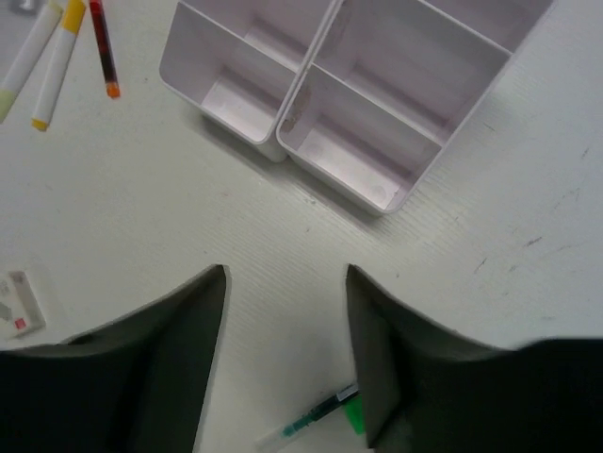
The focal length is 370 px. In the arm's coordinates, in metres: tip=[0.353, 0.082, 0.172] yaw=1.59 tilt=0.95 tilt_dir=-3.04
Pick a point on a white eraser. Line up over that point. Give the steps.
White eraser: at (22, 316)
Spot straight below the gripper: (315, 263)
Offset right in the image ≈ -0.261 m
Offset up in the image ≈ -0.051 m
Image right, in the arm's axes = (cos(yaw), sin(yaw)) = (cos(1.59), sin(1.59)) = (-0.019, 1.000)
Image up, in the arm's axes = (-sin(yaw), cos(yaw)) = (-1.000, -0.019)
Move = offset right · image right + offset up · image up = -0.261 · (-0.019, 1.000) + (-0.051) · (-1.000, -0.019) = (0.056, -0.260) m
Goal = tip + move = (0.353, 0.082) + (0.056, -0.260) = (0.409, -0.178) m
Length of the move = √(0.056² + (-0.260)²) = 0.266 m
Lined up before moving (within 0.02 m)? 0.266 ≥ 0.02, so no
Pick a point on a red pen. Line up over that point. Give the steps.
Red pen: at (101, 23)
Spot straight below the gripper: (315, 263)
Offset right in the image ≈ -0.197 m
Offset up in the image ≈ 0.215 m
Image right, in the arm's axes = (cos(yaw), sin(yaw)) = (cos(1.59), sin(1.59)) = (-0.019, 1.000)
Image up, in the arm's axes = (-sin(yaw), cos(yaw)) = (-1.000, -0.019)
Move = offset right · image right + offset up · image up = -0.197 · (-0.019, 1.000) + 0.215 · (-1.000, -0.019) = (-0.211, -0.201) m
Goal = tip + move = (0.353, 0.082) + (-0.211, -0.201) = (0.142, -0.119) m
Length of the move = √((-0.211)² + (-0.201)²) = 0.291 m
Lined up before moving (within 0.02 m)? 0.291 ≥ 0.02, so no
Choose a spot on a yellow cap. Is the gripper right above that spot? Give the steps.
Yellow cap: at (72, 16)
Spot straight below the gripper: (315, 263)
Offset right in the image ≈ -0.224 m
Offset up in the image ≈ 0.221 m
Image right, in the arm's axes = (cos(yaw), sin(yaw)) = (cos(1.59), sin(1.59)) = (-0.019, 1.000)
Image up, in the arm's axes = (-sin(yaw), cos(yaw)) = (-1.000, -0.019)
Move = offset right · image right + offset up · image up = -0.224 · (-0.019, 1.000) + 0.221 · (-1.000, -0.019) = (-0.217, -0.228) m
Goal = tip + move = (0.353, 0.082) + (-0.217, -0.228) = (0.136, -0.146) m
Length of the move = √((-0.217)² + (-0.228)²) = 0.315 m
Lined up (within 0.02 m)? 0.315 ≥ 0.02, so no
